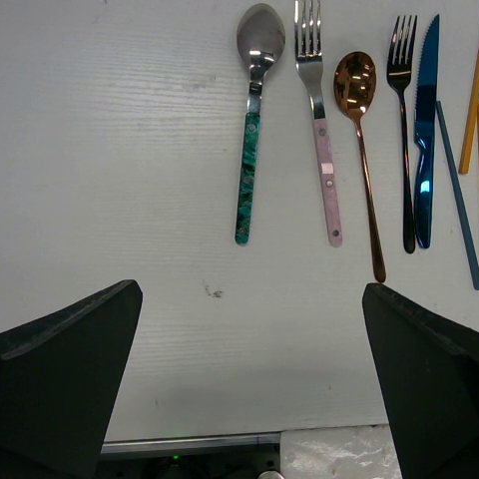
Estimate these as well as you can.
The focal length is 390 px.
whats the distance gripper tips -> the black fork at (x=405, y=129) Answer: 28.0 centimetres
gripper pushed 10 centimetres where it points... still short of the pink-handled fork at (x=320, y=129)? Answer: yes
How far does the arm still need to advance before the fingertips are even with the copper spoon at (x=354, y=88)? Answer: 23.5 centimetres
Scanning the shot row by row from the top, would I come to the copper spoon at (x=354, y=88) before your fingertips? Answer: yes
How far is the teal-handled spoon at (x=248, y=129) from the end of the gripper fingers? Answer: 22.2 centimetres
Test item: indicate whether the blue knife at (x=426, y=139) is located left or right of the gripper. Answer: right
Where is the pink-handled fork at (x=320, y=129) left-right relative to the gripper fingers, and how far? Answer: 5.4 centimetres right
